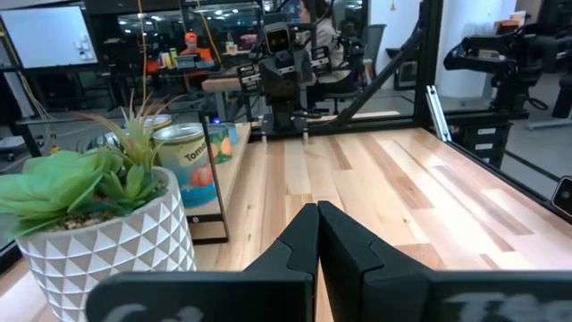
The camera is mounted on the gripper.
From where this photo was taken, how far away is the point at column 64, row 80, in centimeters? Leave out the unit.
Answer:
383.1
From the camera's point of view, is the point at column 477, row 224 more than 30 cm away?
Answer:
Yes.
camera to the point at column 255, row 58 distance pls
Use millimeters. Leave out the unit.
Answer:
592
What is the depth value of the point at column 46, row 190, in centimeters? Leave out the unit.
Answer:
22.1
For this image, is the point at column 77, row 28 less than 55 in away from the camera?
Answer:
No.
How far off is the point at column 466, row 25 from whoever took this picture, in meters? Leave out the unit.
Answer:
3.530
